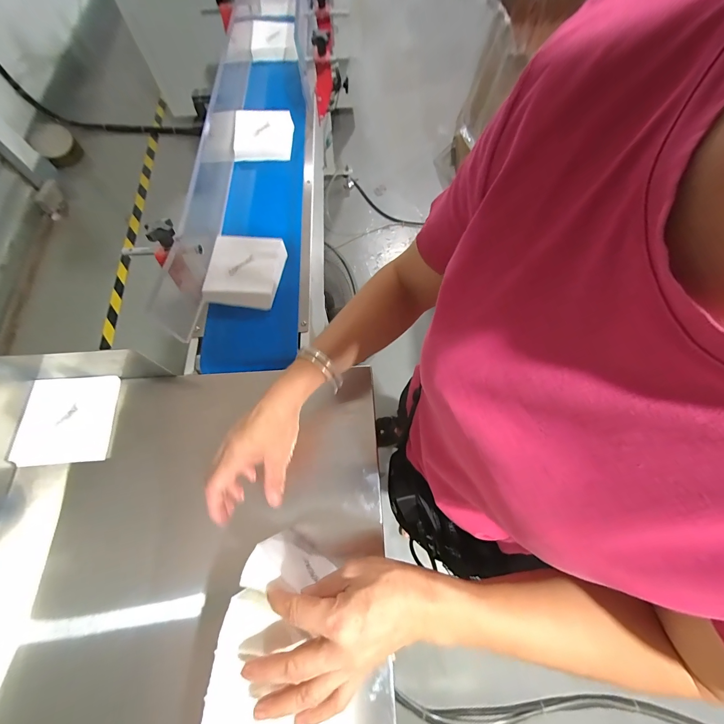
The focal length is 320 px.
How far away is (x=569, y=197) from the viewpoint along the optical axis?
0.167 metres

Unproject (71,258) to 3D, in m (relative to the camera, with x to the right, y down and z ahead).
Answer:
(-1.485, -0.526, 1.622)

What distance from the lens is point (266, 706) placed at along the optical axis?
9.40 inches

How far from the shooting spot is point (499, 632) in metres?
0.254

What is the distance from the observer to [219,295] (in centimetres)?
53.2

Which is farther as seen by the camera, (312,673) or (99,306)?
(99,306)

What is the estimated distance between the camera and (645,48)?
14.4 cm

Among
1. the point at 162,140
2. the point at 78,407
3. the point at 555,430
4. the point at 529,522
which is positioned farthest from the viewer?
the point at 162,140

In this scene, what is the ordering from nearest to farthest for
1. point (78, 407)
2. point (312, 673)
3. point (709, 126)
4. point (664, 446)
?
point (709, 126)
point (664, 446)
point (312, 673)
point (78, 407)

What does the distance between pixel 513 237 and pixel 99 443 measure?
0.567 m

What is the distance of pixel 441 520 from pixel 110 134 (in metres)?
2.653

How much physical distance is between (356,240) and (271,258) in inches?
48.71

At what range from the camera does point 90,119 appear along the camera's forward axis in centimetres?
178.7

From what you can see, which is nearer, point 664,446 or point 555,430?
point 664,446

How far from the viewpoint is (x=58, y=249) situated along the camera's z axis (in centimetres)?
157.8

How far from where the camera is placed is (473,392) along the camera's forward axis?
22.2cm

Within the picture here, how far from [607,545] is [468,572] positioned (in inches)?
10.38

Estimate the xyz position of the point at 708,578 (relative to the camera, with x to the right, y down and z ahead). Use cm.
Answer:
(16.1, 10.1, 14.8)

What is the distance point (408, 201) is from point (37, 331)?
2.082 metres

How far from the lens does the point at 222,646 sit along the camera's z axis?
0.890ft

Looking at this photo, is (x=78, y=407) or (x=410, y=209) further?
(x=410, y=209)

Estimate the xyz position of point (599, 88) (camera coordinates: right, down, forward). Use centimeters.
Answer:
(11.6, -13.3, 15.4)

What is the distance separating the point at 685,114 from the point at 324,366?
1.020 feet
